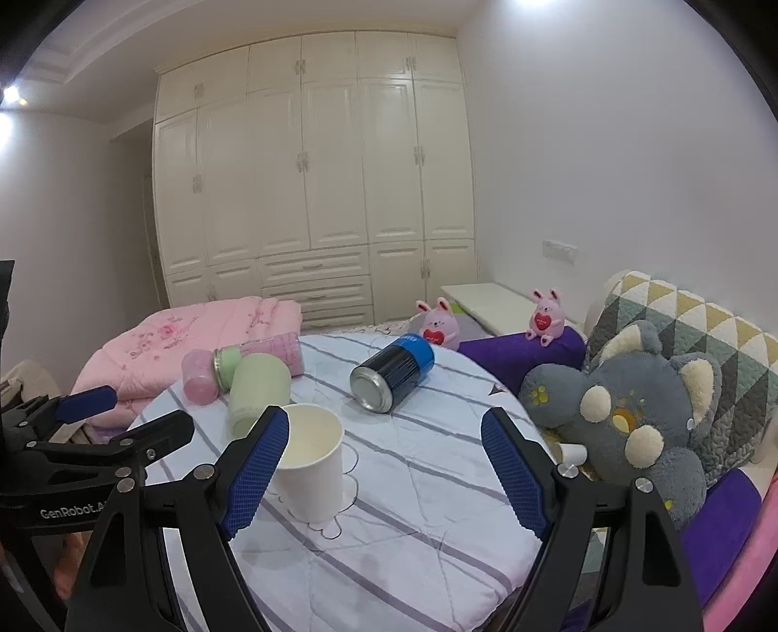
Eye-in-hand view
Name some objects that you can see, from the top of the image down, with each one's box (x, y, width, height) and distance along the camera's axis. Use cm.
1. white wardrobe: [154, 32, 322, 297], 176.8 cm
2. pink bunny toy: [526, 289, 39, 58], 78.2 cm
3. pink bunny toy: [416, 297, 44, 54], 74.3 cm
4. pink quilt: [72, 297, 230, 133], 80.9 cm
5. purple cushion: [459, 327, 127, 69], 77.3 cm
6. pink bottle: [212, 332, 92, 60], 42.1 cm
7. black and blue can: [350, 333, 84, 80], 33.5 cm
8. pink bottle: [182, 350, 37, 55], 36.6 cm
9. light green cup: [228, 353, 63, 86], 32.1 cm
10. white paper cup: [273, 404, 71, 119], 18.1 cm
11. white paper cup: [549, 443, 39, 23], 55.9 cm

